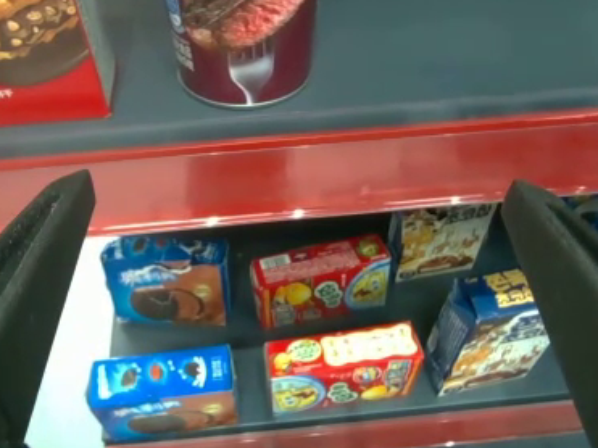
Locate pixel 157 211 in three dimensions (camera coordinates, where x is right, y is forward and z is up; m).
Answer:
(-0.065, 0.236, 0.006)

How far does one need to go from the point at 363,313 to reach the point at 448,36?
0.36 metres

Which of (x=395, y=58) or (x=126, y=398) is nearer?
(x=395, y=58)

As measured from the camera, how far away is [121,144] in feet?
0.74

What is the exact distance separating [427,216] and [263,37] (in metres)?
0.37

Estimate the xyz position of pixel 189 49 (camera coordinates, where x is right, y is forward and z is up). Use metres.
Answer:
(-0.046, 0.219, 0.074)

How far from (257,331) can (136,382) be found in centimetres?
15.5

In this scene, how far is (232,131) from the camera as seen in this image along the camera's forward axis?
22.9cm

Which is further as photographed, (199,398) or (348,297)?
(348,297)

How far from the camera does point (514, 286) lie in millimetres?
455

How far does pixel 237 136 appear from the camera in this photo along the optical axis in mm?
231

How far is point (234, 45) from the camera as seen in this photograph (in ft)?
0.70

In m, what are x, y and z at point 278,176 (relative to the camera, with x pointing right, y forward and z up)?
(-0.010, 0.235, 0.021)

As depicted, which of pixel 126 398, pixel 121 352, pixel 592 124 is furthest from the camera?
pixel 121 352

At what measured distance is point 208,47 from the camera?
21.4 centimetres

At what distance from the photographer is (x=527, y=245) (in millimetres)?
122

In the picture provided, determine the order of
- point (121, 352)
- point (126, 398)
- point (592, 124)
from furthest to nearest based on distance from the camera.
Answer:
point (121, 352) > point (126, 398) > point (592, 124)

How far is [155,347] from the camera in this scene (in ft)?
1.82

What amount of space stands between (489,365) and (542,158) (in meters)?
0.31

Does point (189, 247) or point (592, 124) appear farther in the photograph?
point (189, 247)

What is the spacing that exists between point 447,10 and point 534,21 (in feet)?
0.14

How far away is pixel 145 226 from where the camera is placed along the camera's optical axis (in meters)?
0.24

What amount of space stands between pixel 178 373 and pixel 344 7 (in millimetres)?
328
